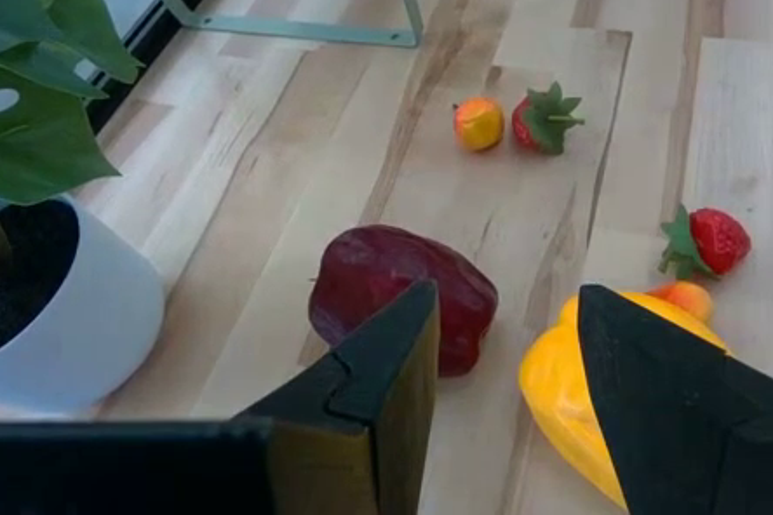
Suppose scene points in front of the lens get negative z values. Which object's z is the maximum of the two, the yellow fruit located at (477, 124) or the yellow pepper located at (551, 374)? The yellow pepper
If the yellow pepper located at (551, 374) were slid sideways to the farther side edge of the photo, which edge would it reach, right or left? Left
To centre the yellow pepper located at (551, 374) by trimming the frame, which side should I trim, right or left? Left
